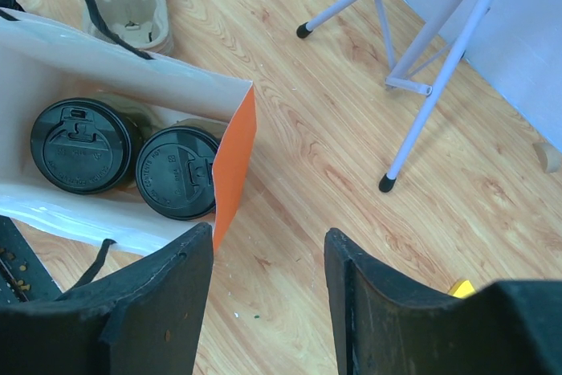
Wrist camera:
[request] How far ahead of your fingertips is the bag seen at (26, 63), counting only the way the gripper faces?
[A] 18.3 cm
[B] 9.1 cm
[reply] [A] 18.3 cm
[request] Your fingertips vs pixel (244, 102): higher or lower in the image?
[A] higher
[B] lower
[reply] [B] lower
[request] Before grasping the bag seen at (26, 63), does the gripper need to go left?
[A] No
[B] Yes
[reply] [B] Yes
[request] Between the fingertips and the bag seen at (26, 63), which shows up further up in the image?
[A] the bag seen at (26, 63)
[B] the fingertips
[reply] [A] the bag seen at (26, 63)
